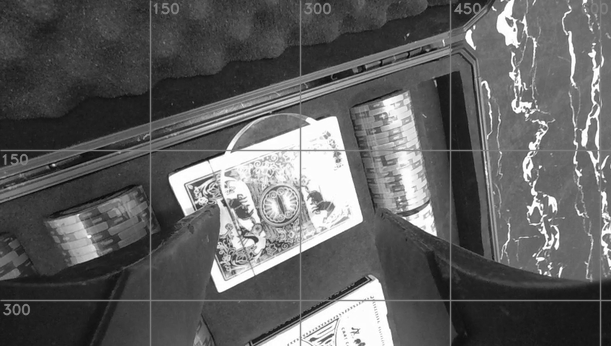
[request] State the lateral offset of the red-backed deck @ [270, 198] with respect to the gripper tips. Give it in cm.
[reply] left by 1.3
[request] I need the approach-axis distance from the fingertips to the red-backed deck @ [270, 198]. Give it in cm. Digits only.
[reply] 1.1
